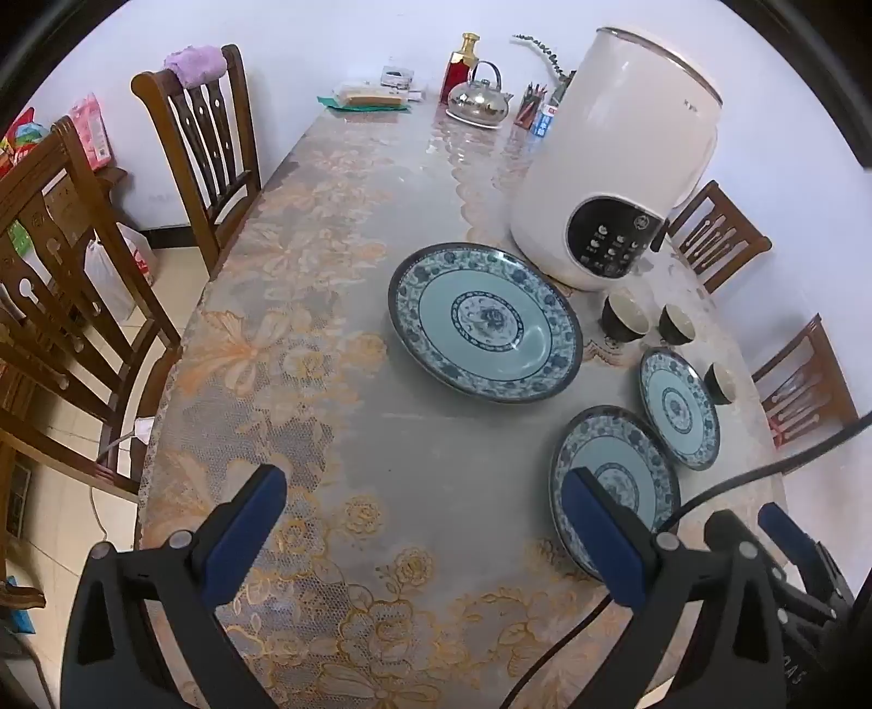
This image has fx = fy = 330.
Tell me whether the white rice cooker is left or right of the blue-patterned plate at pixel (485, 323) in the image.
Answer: right
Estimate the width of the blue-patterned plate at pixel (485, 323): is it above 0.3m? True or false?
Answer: false
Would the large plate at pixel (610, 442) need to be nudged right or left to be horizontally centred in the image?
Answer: left
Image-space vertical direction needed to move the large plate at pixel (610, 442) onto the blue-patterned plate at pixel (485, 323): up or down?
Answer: up
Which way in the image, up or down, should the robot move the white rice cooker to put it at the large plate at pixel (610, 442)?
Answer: down
